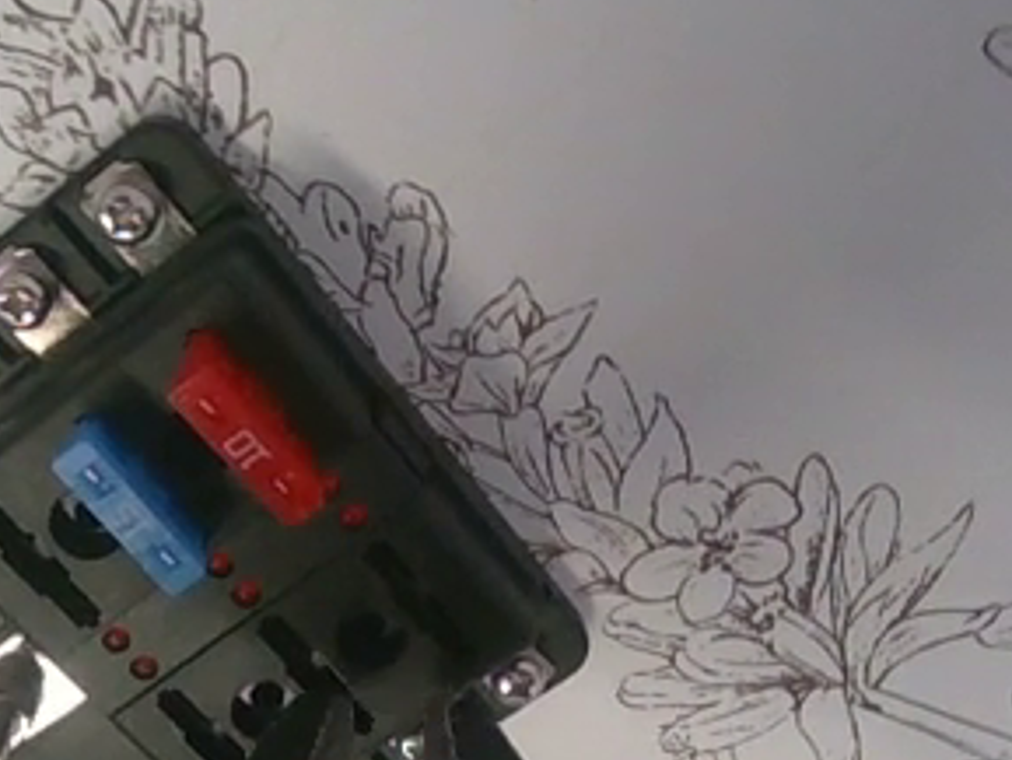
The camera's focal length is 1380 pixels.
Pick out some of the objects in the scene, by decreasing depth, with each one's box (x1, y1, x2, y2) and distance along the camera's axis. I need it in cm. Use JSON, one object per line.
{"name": "blue blade fuse", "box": [53, 417, 207, 595], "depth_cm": 14.2}
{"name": "red blade fuse", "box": [168, 329, 333, 525], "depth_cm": 14.0}

